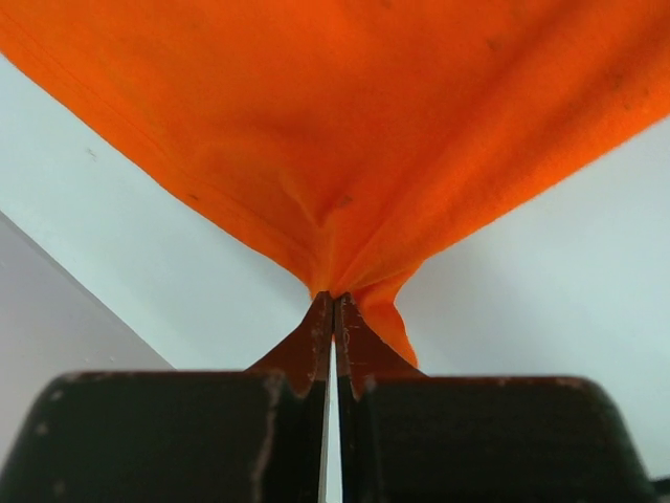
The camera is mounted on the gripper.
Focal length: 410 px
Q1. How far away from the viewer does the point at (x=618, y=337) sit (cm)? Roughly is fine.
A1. Roughly 17cm.

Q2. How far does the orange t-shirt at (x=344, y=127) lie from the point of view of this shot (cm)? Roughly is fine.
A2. Roughly 17cm.

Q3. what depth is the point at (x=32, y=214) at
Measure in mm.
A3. Roughly 268mm.

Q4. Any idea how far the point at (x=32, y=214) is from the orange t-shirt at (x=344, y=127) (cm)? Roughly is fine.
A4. Roughly 23cm.

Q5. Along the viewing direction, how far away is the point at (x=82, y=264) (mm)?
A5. Roughly 276mm.

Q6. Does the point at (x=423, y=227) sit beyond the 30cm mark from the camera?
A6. No.

